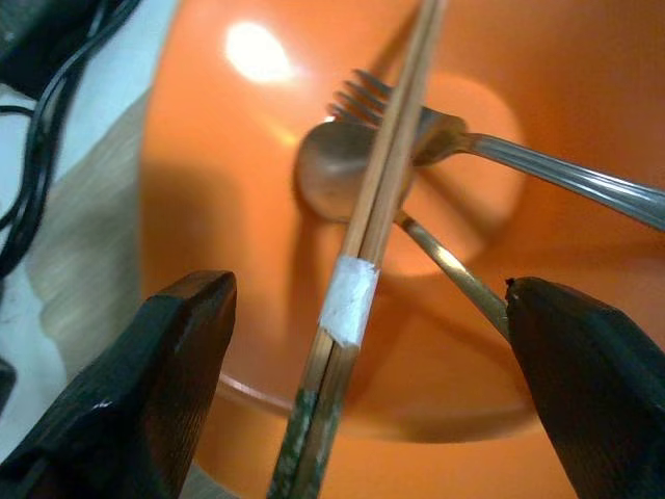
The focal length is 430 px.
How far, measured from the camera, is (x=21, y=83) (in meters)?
0.28

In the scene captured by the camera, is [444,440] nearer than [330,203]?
Yes

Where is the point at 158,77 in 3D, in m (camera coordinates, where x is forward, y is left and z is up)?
(0.158, 0.066, 0.065)

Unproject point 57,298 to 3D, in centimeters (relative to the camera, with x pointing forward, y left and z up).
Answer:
(24.0, 15.8, -2.7)

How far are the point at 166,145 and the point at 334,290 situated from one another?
9.6 centimetres

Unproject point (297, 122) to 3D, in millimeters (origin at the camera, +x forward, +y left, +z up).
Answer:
(177, 16, 54)

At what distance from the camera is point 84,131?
0.882ft

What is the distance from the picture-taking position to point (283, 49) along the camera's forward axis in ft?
0.56

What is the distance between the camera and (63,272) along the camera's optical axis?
0.24 metres

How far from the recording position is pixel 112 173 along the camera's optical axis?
0.24m

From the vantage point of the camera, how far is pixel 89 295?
0.23 meters

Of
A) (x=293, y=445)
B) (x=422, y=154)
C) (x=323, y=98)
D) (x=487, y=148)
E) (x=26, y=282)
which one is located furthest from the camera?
(x=26, y=282)

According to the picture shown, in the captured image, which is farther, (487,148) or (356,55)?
(356,55)

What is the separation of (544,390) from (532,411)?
0.01 meters

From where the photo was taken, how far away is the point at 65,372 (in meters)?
0.23

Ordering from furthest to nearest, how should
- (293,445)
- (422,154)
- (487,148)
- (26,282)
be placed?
1. (26,282)
2. (422,154)
3. (487,148)
4. (293,445)

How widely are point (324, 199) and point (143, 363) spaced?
0.11m

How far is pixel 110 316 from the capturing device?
22.2 cm

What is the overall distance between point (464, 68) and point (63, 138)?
10.00 inches

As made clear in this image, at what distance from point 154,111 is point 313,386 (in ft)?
0.40

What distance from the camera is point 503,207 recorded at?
0.15 m

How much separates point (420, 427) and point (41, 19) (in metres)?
0.32
